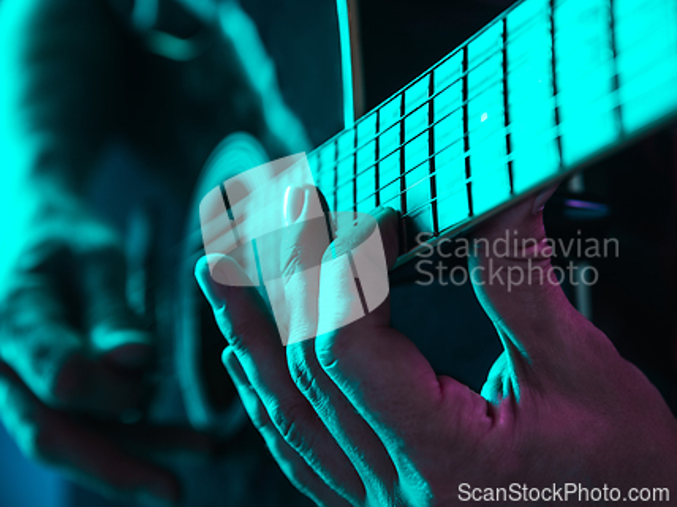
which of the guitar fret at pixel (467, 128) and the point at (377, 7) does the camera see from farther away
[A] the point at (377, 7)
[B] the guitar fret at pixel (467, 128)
A

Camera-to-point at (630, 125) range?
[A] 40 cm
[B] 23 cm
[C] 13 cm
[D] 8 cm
C

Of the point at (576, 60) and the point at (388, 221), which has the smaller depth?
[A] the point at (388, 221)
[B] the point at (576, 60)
B

